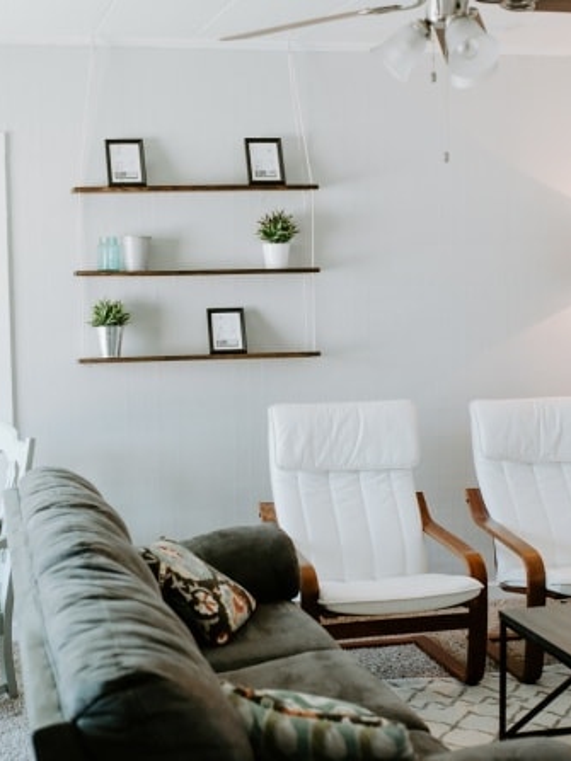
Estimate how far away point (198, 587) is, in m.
2.959
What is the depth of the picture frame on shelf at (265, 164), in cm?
449.2
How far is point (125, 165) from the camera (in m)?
4.395
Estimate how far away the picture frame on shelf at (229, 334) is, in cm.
448.8
